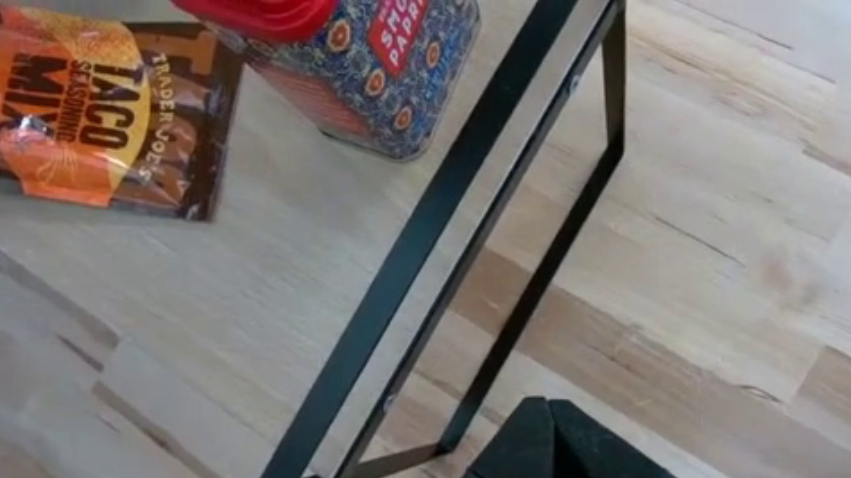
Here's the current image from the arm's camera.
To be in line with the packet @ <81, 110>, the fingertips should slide 17.2 cm to the left.
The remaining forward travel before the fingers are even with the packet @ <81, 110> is 14.2 cm.
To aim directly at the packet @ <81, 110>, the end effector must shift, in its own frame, up.
